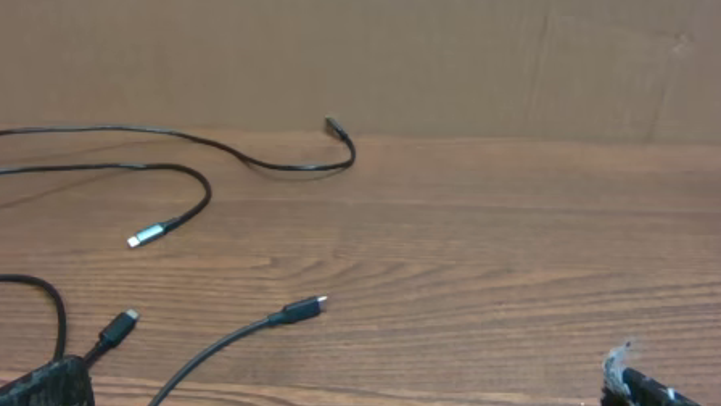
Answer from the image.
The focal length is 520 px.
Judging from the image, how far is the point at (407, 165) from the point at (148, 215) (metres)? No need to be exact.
0.26 metres
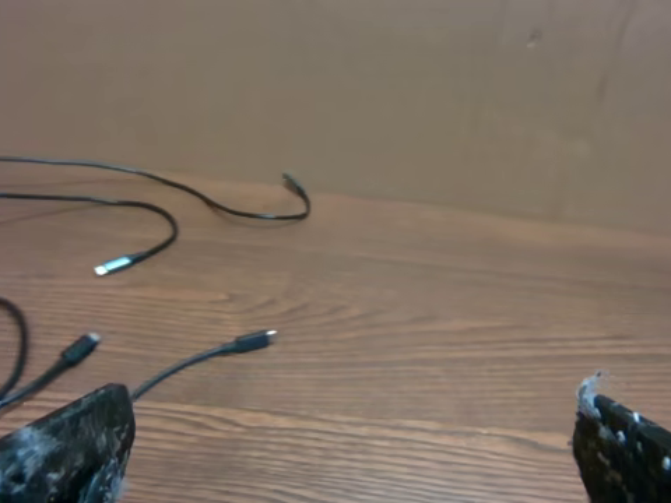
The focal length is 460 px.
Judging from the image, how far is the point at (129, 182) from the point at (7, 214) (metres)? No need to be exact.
0.14 metres
